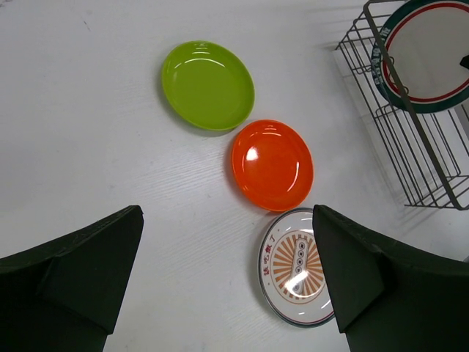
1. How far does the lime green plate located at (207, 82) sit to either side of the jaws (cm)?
left: 3.9 centimetres
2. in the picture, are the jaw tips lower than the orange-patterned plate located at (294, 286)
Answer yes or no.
no
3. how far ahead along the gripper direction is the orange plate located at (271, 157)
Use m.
approx. 0.241 metres
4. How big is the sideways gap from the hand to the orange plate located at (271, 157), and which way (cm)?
right: 6.3 centimetres
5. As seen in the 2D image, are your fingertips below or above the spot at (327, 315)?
above
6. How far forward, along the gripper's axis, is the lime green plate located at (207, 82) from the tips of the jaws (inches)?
approx. 12.7 inches
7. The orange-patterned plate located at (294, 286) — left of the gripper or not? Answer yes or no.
no
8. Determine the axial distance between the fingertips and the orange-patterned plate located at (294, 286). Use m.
approx. 0.068 metres
